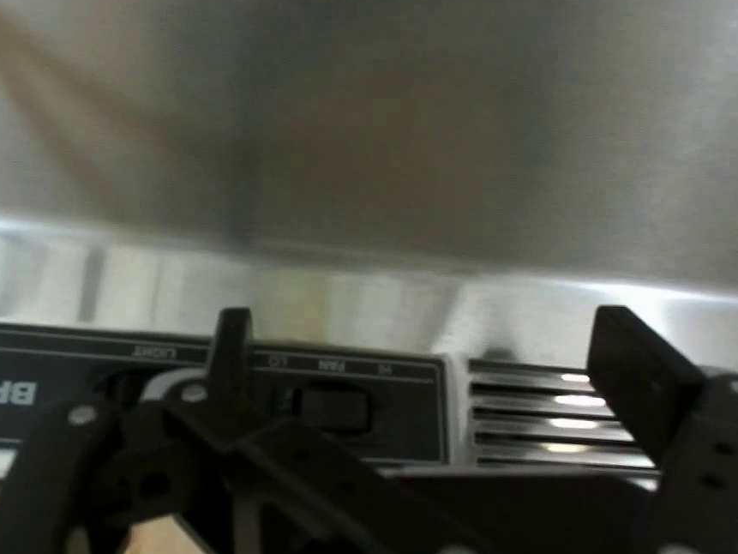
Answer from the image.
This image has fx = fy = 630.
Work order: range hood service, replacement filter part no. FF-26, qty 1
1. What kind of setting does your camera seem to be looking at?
It looks like a close view of a kitchen range hood with its controls.
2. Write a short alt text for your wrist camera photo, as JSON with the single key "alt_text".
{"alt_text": "Black gripper fingers in front of a metal range hood with a dark control panel and a slotted vent"}
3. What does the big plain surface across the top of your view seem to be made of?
It seems to be made of brushed metal, probably stainless steel.
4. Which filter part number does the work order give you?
Part no. FF-26
5. In this picture, how far from the camera is the white LIGHT marking @ 153,353, in meters?
0.154 m.
